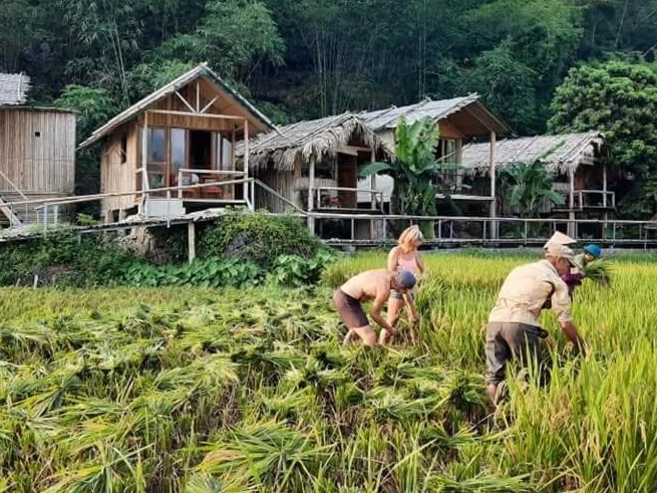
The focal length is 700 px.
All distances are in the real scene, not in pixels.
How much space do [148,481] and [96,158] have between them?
747 inches

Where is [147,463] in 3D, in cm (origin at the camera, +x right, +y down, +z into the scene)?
(-101, 120, 386)

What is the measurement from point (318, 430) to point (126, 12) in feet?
70.4

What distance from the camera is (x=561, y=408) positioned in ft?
12.5

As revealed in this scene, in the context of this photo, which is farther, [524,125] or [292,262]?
[524,125]

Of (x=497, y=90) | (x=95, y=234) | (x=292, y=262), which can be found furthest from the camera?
(x=497, y=90)

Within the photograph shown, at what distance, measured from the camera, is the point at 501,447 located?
386 cm

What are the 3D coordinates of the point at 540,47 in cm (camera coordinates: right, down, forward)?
(846, -799, 2838)

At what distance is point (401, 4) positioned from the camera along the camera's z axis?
2739 centimetres

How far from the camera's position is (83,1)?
71.7 ft

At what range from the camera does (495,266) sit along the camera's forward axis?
35.5ft

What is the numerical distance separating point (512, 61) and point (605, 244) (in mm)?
11173

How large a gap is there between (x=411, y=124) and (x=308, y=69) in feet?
40.3

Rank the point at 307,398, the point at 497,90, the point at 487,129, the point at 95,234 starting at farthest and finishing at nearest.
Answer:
the point at 497,90
the point at 487,129
the point at 95,234
the point at 307,398

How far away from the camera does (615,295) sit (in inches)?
299

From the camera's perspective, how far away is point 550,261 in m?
5.02

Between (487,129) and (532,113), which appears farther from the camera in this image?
(532,113)

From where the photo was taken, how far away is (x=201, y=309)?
8.27 meters

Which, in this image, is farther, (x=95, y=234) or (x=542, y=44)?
(x=542, y=44)

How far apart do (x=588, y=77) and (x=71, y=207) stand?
16.4 meters

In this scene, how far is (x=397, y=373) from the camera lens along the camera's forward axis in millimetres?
5299

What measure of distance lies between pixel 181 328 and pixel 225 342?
0.94 m

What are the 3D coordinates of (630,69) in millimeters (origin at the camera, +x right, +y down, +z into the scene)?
(9237, -5436, 21932)
